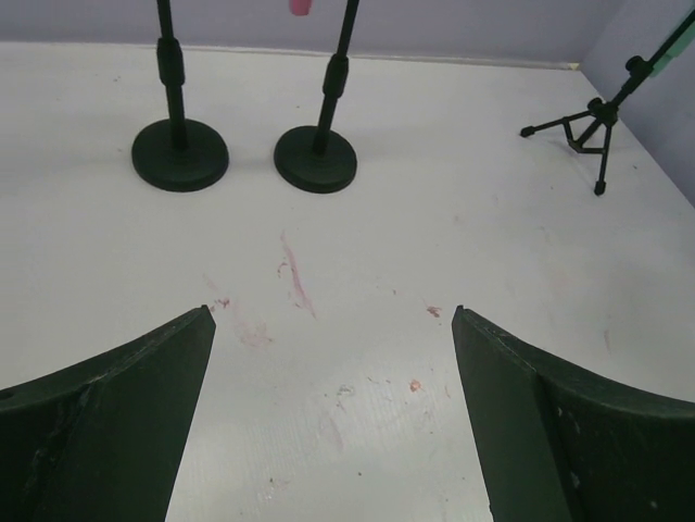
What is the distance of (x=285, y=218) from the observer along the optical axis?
1.656 feet

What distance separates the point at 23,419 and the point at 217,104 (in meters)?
0.585

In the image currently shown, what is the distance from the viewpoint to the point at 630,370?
1.666 feet

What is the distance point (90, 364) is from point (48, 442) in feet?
0.091

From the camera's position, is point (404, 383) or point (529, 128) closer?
point (404, 383)

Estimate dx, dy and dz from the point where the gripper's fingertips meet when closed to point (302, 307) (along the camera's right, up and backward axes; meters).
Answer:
(-0.044, -0.025, -0.300)

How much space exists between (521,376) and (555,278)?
0.522 metres

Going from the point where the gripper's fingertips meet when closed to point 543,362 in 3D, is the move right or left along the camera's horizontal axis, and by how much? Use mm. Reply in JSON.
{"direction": "right", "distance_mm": 50}

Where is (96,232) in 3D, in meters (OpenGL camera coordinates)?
(-0.264, 0.035, -0.438)

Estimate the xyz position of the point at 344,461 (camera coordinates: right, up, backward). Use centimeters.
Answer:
(-0.5, -17.5, -37.8)

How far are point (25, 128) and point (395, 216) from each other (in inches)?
17.59

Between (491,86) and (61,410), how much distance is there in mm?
844

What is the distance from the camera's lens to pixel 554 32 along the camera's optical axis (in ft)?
2.730

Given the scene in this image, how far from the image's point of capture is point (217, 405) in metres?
0.378

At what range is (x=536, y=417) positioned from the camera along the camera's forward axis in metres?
0.084

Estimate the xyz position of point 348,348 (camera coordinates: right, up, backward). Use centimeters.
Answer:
(-0.2, -8.4, -43.7)

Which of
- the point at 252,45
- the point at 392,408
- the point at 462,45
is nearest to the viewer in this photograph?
the point at 392,408

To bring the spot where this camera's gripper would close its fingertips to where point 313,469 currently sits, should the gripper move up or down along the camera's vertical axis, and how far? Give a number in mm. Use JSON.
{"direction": "down", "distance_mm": 158}

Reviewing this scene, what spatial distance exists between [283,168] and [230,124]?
4.25 inches

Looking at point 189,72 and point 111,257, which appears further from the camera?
point 189,72

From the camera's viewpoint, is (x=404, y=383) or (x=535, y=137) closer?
(x=404, y=383)

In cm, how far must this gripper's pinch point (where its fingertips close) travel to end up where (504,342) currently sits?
6.1

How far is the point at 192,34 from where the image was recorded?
2.044 feet

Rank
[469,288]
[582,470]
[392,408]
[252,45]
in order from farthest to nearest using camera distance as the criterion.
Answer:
[252,45]
[469,288]
[392,408]
[582,470]

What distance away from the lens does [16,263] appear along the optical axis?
1.313 feet

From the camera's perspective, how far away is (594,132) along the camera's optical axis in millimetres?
773

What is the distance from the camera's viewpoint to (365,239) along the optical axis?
0.516 metres
